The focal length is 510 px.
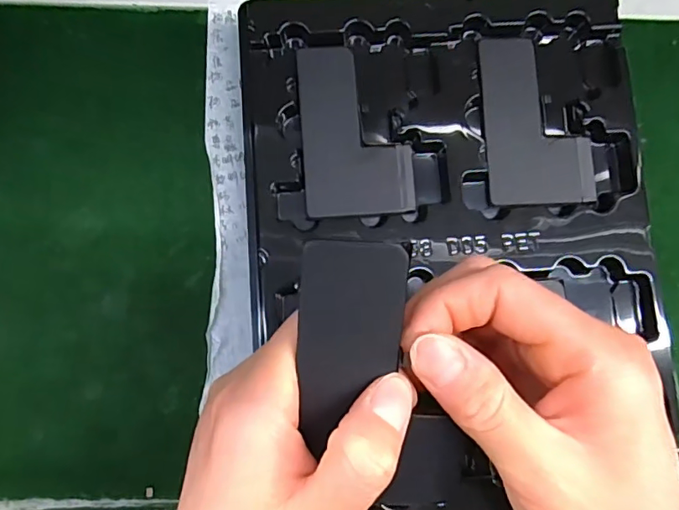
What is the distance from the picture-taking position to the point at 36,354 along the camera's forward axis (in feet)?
0.963

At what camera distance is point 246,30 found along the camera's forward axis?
0.283 m

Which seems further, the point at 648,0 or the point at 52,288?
the point at 648,0

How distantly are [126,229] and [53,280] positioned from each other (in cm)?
5.0

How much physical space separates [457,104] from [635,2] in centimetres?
16.6

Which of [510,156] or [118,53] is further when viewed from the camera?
[118,53]

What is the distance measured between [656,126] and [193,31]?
30.0 cm

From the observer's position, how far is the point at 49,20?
1.050 feet

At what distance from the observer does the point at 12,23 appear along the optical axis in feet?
1.043

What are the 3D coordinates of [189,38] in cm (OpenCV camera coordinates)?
(-9.4, -13.5, 32.1)

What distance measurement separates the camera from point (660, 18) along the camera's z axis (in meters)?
0.338

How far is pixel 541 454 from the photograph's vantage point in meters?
0.153

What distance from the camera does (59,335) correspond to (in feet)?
0.968

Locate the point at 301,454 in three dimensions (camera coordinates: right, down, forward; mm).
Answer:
(-12, 61, 159)

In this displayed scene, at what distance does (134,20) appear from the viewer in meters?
0.322

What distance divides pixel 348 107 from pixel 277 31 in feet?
0.182

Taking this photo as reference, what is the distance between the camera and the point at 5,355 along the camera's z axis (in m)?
0.292

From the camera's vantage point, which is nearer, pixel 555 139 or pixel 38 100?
pixel 555 139

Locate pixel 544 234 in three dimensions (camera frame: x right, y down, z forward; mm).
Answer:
(108, -11, 271)

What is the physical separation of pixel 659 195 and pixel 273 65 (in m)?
0.250

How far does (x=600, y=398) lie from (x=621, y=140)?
0.184 m
